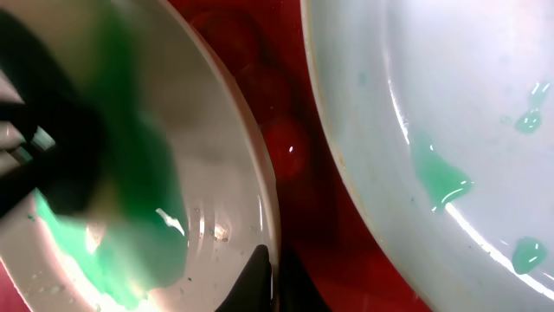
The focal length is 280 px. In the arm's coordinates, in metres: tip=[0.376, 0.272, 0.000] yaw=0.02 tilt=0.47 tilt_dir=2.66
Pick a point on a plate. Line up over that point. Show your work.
Plate: pixel (431, 68)
Going straight down, the gripper lands at: (278, 252)
Error right in the picture ≈ 0.041 m
Error up in the picture ≈ 0.060 m
Picture right, in the arm's axes = (cos(yaw), sin(yaw)) = (cos(0.02), sin(0.02)) = (1.000, 0.020)
Picture up, in the arm's axes = (-sin(yaw), cos(yaw)) = (-0.020, 1.000)
Move = error right × picture right + error up × picture up = 0.041 × (1.000, 0.020) + 0.060 × (-0.020, 1.000) = (0.040, 0.061) m
Goal = tip + move = (0.376, 0.272) + (0.040, 0.061) = (0.416, 0.333) m
Length of the move = √(0.040² + 0.061²) = 0.073 m
Lined up to begin with (within 0.02 m)? 0.073 ≥ 0.02, so no
